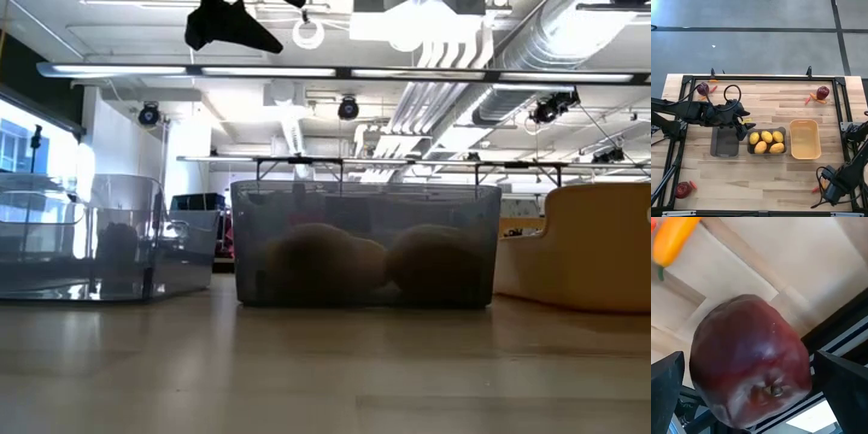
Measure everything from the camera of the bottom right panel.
Q1. Depth to the dark red apple at pixel (748, 367), please. (in inches)
A1. 3.6

